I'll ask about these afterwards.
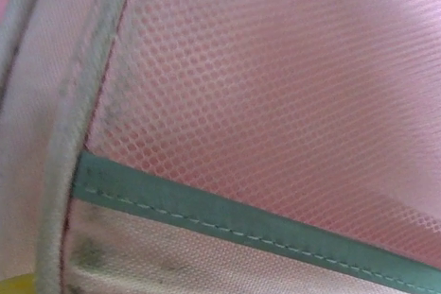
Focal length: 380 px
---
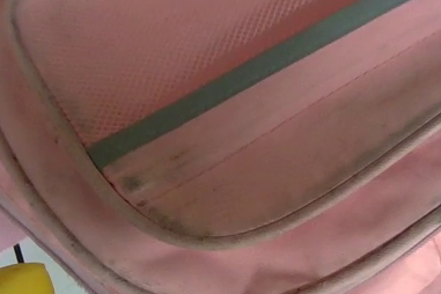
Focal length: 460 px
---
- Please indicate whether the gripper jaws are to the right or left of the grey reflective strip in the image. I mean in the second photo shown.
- Left.
